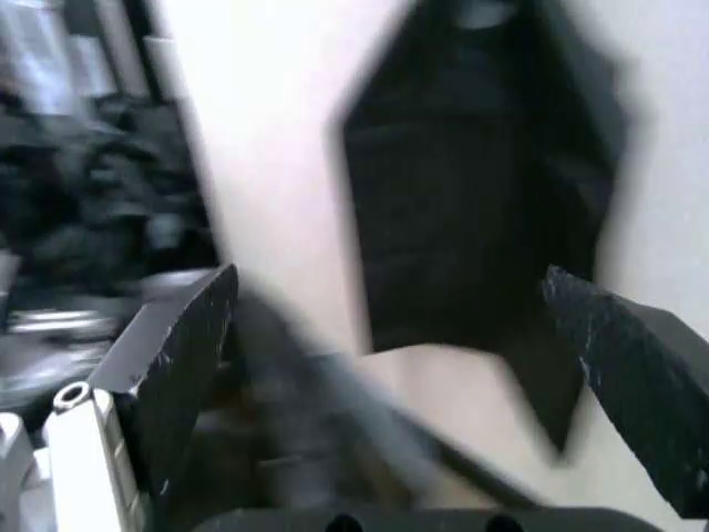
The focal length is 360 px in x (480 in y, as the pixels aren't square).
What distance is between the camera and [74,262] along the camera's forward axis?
75.6cm

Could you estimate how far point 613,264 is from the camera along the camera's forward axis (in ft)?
1.077

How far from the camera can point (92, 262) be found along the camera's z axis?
2.521 feet

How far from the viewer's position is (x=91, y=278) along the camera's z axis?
0.762 m

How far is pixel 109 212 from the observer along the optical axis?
2.636ft

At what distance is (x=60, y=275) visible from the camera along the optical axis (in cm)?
74.3
